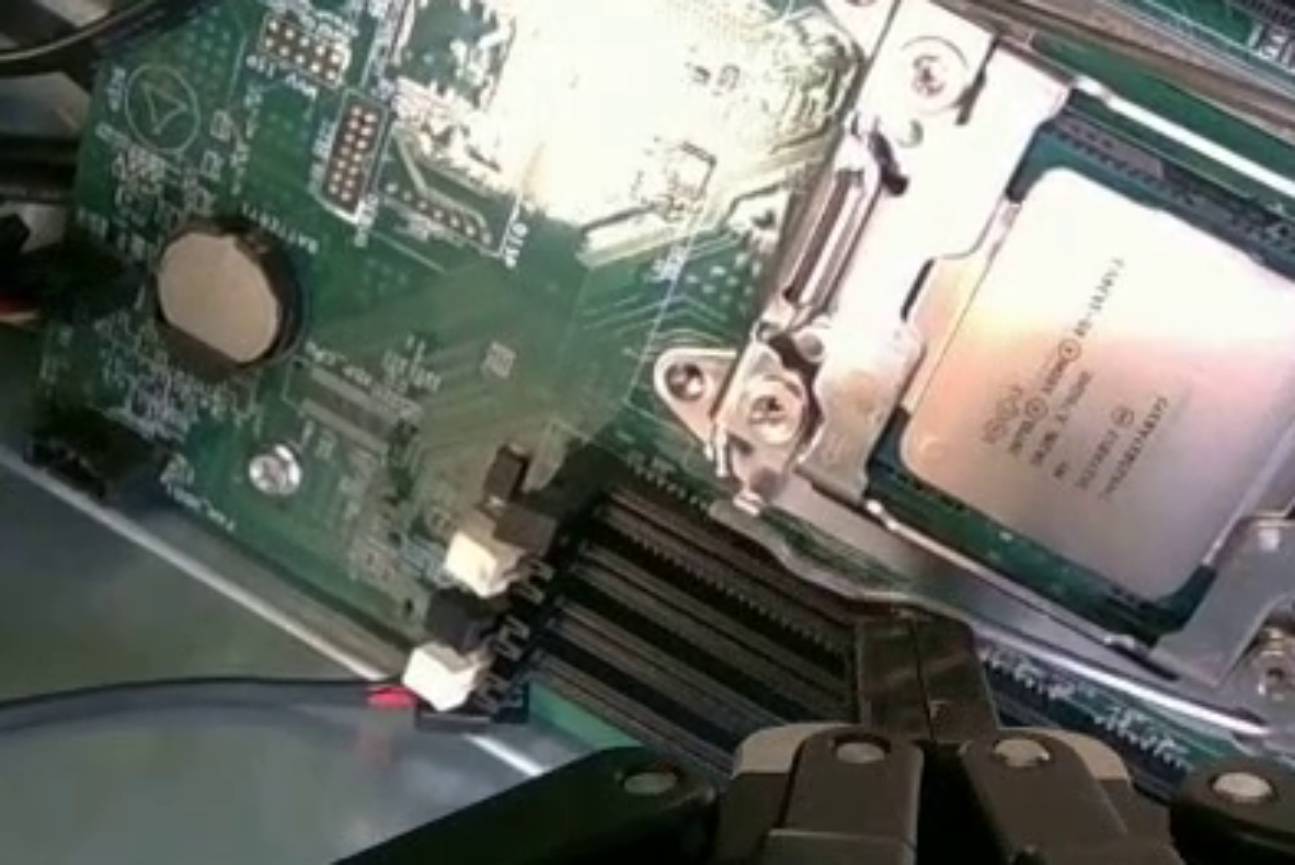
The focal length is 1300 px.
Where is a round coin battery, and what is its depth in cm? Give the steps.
Position in the image: (221, 291)
Edges: (217, 220), (232, 370)
Apparent size = sqrt((232 - 217)^2 + (370 - 220)^2) = 151 px
Real size ≈ 2.2 cm
Distance from the camera = focal length * real size / apparent size = 1300 * 2.2 / 151 = 18.9 cm
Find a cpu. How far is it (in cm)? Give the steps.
Position in the image: (1122, 379)
Edges: (1029, 538), (1202, 232)
Apparent size = sqrt((1202 - 1029)^2 + (538 - 232)^2) = 352 px
Real size ≈ 4.2 cm
Distance from the camera = focal length * real size / apparent size = 1300 * 4.2 / 352 = 15.5 cm
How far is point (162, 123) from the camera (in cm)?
18.2
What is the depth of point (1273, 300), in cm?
14.1
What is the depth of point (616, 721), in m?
0.187
